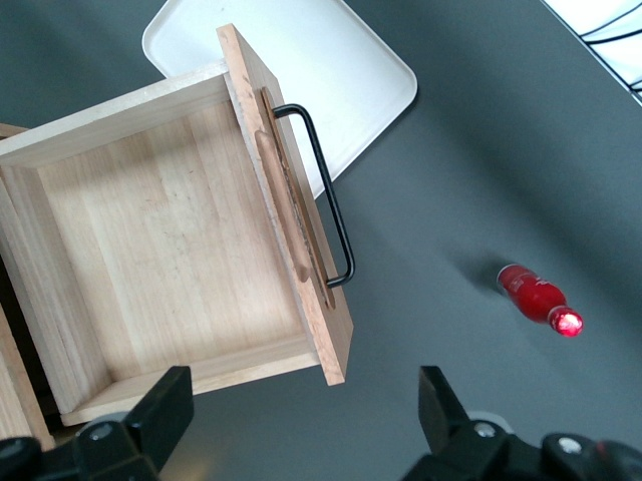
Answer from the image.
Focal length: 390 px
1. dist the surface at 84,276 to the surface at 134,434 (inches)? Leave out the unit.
16.2
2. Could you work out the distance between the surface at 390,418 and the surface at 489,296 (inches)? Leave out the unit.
10.2
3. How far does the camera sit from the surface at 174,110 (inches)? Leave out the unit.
15.4
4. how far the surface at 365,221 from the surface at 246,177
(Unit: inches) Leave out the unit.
9.6
